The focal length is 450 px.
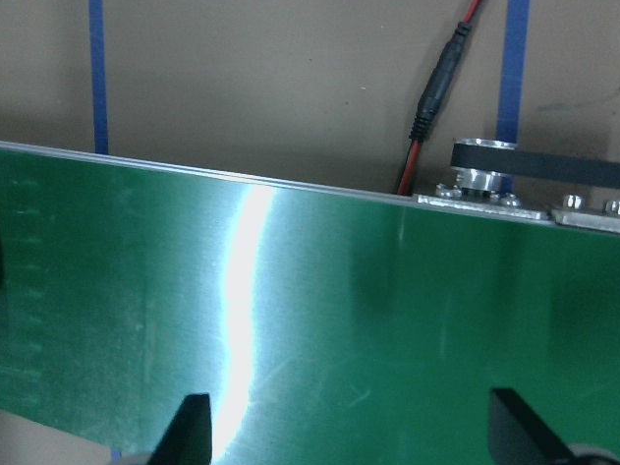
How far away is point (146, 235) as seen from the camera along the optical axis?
215mm

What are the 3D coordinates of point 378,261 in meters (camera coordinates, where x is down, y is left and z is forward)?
(0.012, -0.028, 0.185)

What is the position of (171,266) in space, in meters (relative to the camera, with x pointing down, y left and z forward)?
(0.016, 0.065, 0.214)

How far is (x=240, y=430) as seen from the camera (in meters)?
0.216

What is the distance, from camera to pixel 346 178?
0.253 meters

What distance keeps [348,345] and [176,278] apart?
0.086 meters

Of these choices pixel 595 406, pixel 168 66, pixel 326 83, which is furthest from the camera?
pixel 168 66

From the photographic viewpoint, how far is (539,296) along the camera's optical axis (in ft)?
0.555

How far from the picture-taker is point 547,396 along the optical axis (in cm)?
17.4

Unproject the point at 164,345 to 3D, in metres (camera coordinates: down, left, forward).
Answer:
(0.055, 0.070, 0.221)

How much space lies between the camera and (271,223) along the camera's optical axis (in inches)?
7.72

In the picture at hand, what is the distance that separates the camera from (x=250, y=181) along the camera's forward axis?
0.196 metres

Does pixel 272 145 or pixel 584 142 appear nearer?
pixel 584 142

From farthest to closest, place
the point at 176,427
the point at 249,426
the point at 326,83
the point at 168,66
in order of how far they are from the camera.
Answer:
the point at 168,66, the point at 326,83, the point at 249,426, the point at 176,427

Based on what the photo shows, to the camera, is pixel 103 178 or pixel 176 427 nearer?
pixel 176 427

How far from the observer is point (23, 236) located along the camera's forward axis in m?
0.236

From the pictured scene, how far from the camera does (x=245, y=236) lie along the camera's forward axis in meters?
0.201

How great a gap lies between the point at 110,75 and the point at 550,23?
251 mm

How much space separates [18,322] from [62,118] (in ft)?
0.446

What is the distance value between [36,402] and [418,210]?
22.8 cm

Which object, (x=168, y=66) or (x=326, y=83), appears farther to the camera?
(x=168, y=66)

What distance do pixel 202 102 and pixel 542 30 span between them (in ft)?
0.608

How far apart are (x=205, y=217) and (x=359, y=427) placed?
11.5 centimetres
